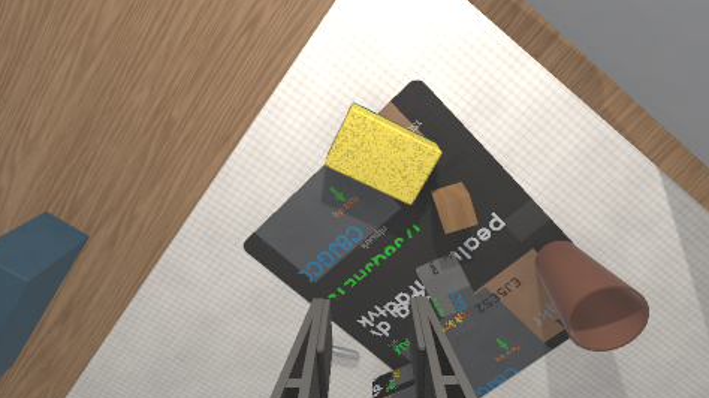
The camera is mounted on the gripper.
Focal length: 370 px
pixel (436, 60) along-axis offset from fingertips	32.8 cm
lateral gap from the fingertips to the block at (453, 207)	9.7 cm to the right
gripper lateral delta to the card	10.6 cm to the right
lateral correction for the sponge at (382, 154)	1.8 cm to the right
